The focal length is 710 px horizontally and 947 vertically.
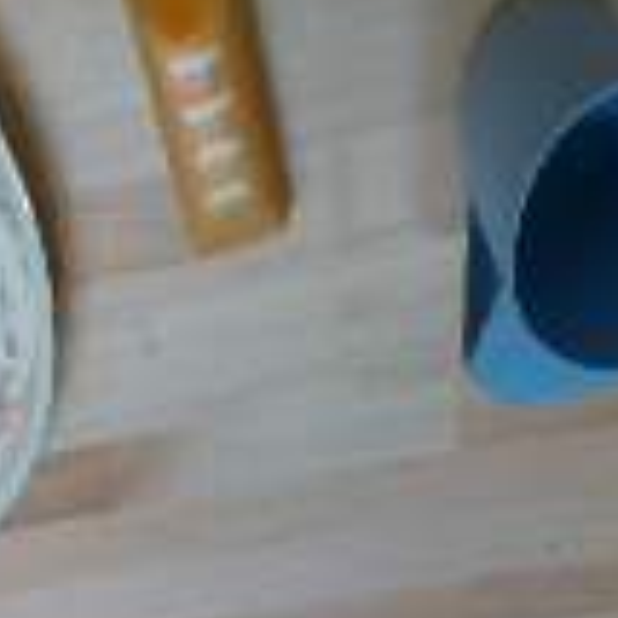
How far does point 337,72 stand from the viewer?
0.326 m

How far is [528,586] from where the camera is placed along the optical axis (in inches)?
17.30

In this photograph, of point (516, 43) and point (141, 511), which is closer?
point (516, 43)

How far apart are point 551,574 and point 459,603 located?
57 mm

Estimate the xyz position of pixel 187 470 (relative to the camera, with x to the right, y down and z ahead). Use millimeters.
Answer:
(-69, 69, 408)

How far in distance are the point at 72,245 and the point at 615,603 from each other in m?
0.356

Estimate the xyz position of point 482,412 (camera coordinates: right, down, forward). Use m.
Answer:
(0.095, 0.043, 0.394)

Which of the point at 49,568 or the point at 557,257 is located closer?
the point at 557,257

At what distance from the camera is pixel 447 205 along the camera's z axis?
0.350m

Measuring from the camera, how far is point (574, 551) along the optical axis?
42.9 cm

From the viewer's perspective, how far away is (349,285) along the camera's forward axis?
0.366m

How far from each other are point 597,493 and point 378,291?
0.162 metres

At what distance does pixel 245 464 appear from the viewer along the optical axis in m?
0.406

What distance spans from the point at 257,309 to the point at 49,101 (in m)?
0.124

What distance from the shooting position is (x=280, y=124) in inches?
13.16

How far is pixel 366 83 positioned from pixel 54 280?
172 mm

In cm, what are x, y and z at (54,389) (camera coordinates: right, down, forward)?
(-13.7, 3.3, 38.7)

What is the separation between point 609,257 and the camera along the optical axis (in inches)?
11.47

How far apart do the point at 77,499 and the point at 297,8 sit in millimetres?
243

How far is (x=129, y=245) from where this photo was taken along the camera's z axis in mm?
356
